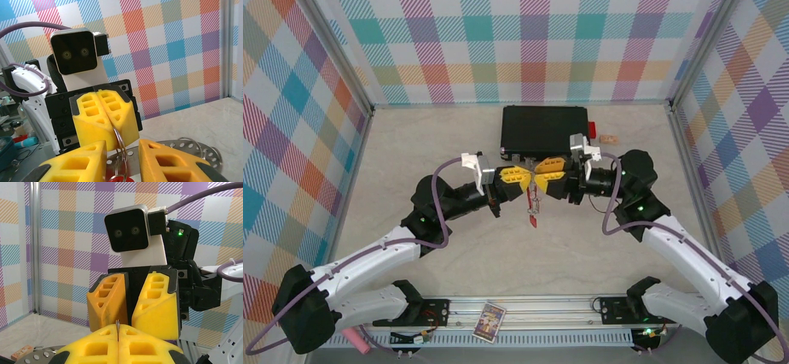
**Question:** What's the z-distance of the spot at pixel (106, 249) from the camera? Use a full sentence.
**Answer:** The distance between the camera and the spot at pixel (106, 249) comes out to 28.3 inches.

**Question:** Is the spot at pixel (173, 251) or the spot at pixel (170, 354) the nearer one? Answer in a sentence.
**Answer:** Of the spot at pixel (173, 251) and the spot at pixel (170, 354), the shallower in depth is the spot at pixel (170, 354).

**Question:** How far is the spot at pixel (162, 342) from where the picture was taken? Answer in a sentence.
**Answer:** The camera sees the spot at pixel (162, 342) at a depth of 2.7 inches.

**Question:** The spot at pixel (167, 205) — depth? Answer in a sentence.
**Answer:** The spot at pixel (167, 205) appears at a camera distance of 24.6 inches.

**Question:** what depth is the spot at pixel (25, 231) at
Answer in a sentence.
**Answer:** Judging by eye, the spot at pixel (25, 231) is 28.6 inches from the camera.

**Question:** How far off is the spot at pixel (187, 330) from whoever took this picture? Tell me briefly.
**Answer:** The spot at pixel (187, 330) sits 27.6 inches from the camera.

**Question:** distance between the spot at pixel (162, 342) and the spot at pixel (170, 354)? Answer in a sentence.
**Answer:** In the real scene, the spot at pixel (162, 342) and the spot at pixel (170, 354) are separated by 0.3 inches, point to point.

